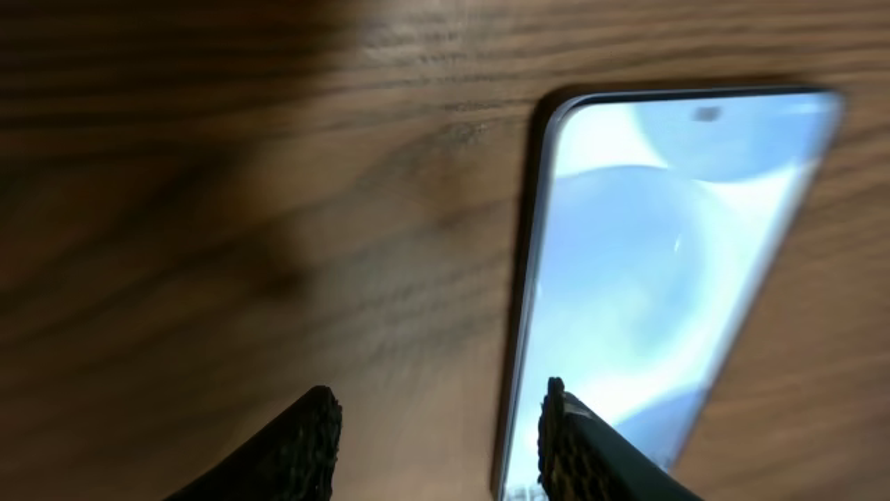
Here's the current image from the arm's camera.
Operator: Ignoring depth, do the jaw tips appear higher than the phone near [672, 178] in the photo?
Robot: No.
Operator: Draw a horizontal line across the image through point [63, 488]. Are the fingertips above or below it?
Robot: Above.
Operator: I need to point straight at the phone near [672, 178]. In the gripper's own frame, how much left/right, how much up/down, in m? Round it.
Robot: Right 0.05 metres; up 0.04 metres.
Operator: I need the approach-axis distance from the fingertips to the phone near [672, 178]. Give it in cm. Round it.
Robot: 3 centimetres.
